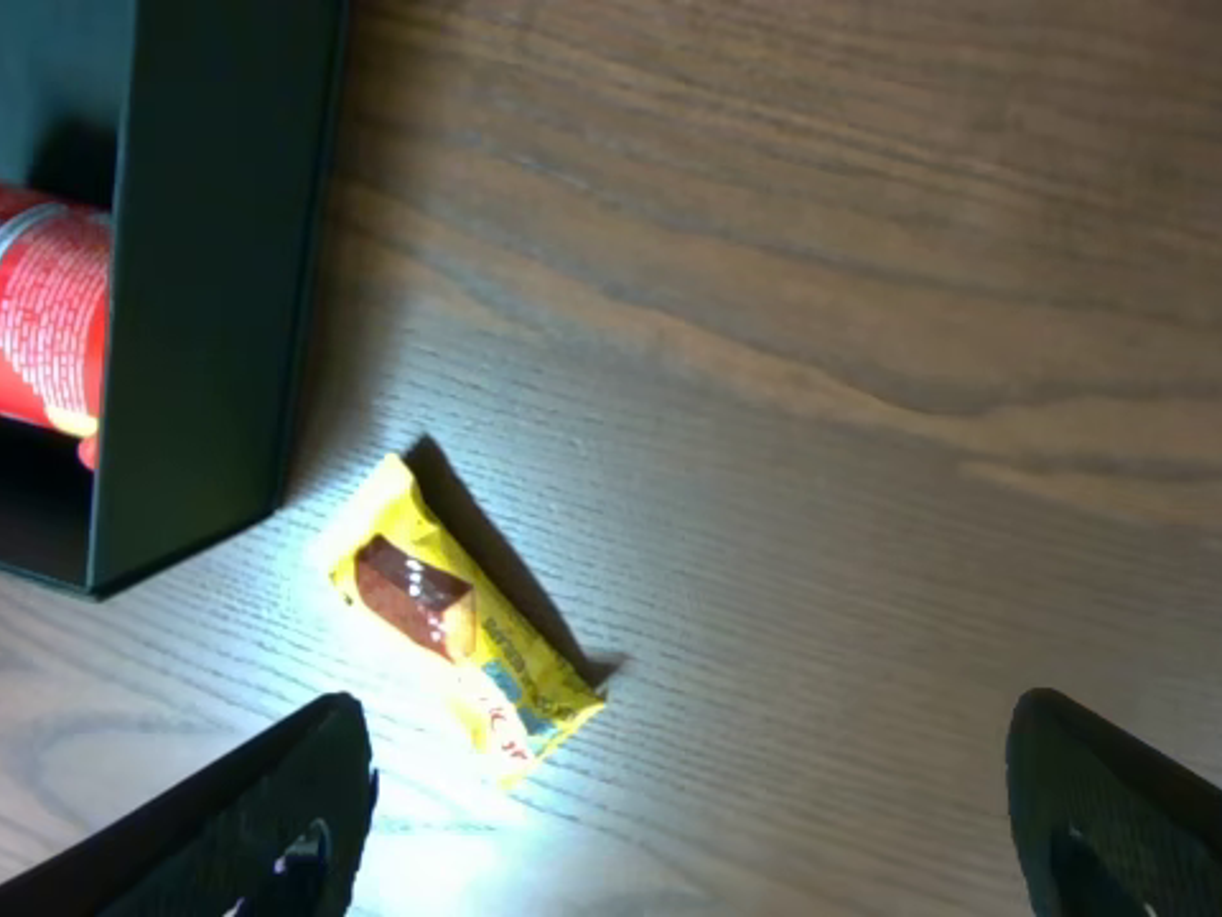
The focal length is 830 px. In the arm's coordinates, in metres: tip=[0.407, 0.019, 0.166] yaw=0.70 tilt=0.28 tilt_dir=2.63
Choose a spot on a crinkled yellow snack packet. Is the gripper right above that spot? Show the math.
Crinkled yellow snack packet: at (406, 574)
Going straight down, the gripper lands at: (734, 469)
Error right in the picture ≈ -0.106 m
Error up in the picture ≈ -0.034 m
Picture right, in the arm's axes = (cos(yaw), sin(yaw)) = (cos(0.70), sin(0.70)) = (0.765, 0.644)
Picture up, in the arm's axes = (-sin(yaw), cos(yaw)) = (-0.644, 0.765)
Move = error right × picture right + error up × picture up = -0.106 × (0.765, 0.644) + (-0.034) × (-0.644, 0.765) = (-0.059, -0.094) m
Target = tip + move = (0.407, 0.019) + (-0.059, -0.094) = (0.348, -0.075) m
Distance to move = √((-0.059)² + (-0.094)²) = 0.111 m
Lined up (within 0.02 m)? 0.111 ≥ 0.02, so no
